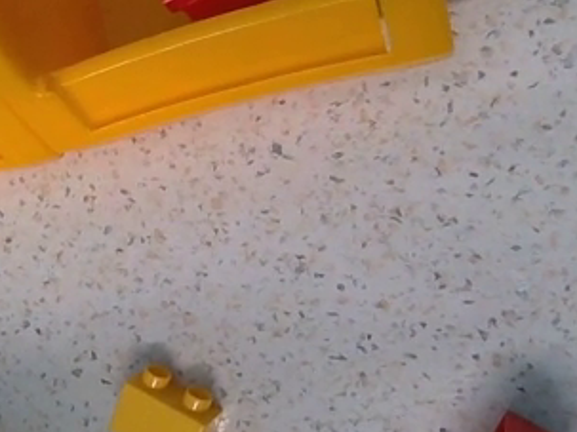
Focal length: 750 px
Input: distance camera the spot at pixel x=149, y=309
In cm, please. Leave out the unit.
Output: 25
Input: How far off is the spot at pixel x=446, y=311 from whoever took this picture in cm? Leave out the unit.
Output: 23
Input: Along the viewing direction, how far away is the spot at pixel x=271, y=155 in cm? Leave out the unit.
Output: 24
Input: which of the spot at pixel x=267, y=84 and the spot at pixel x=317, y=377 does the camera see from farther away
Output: spot at pixel x=317, y=377
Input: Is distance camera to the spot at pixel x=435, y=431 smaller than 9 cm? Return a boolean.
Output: False
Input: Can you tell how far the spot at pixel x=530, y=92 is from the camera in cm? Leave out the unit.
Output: 21
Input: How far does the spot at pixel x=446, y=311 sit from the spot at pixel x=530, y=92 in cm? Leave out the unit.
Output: 7
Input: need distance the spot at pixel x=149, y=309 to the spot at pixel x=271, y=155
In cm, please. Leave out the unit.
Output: 7
